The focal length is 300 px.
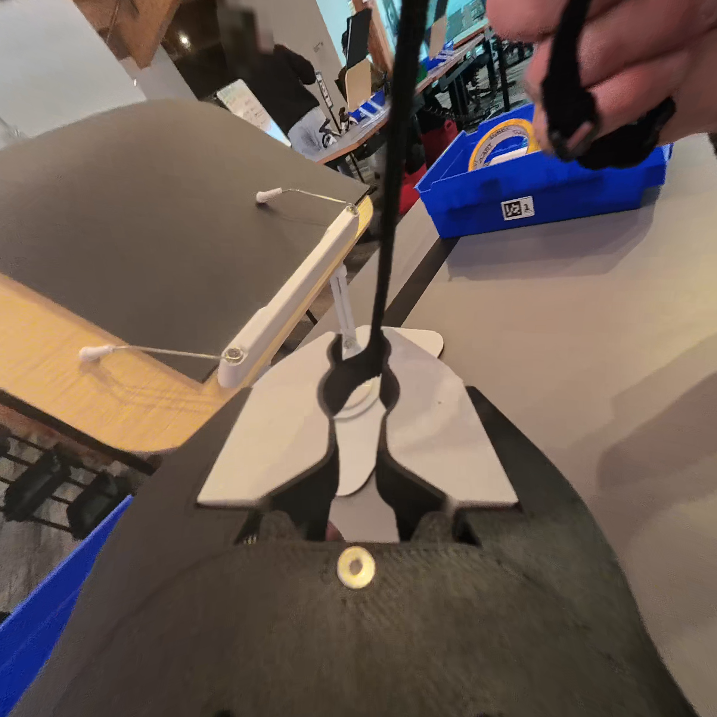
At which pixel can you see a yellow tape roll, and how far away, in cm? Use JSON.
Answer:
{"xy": [500, 136], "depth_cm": 45.7}

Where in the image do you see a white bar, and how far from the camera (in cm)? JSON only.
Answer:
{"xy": [295, 298], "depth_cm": 23.7}

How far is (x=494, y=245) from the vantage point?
45.3 cm

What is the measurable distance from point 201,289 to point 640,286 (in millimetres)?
402

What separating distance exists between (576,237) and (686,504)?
326 mm

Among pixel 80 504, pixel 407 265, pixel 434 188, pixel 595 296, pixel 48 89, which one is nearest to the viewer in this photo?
pixel 595 296

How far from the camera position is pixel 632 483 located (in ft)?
0.661

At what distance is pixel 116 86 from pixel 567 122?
16.740ft

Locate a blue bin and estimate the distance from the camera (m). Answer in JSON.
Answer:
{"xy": [543, 194], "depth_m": 0.400}

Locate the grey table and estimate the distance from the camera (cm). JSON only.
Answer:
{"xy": [582, 349], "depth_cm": 28.1}

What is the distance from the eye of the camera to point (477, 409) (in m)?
0.085

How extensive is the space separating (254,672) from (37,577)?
8.612 feet

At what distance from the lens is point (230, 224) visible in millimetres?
271

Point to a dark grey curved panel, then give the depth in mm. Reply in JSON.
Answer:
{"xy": [136, 194], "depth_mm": 265}

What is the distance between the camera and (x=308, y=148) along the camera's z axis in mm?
2517

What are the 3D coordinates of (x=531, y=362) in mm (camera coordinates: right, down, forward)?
(170, 4, 296)

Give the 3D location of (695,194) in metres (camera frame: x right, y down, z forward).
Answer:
(0.379, -0.184, 0.338)

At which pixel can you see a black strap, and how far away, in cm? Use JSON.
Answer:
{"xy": [391, 194], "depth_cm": 7.5}

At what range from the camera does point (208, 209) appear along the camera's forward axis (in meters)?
0.274

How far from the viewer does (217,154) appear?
1.028ft

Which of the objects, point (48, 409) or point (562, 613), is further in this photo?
point (48, 409)

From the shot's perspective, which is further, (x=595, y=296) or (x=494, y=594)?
(x=595, y=296)

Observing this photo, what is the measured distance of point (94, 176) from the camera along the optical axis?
26.5 centimetres
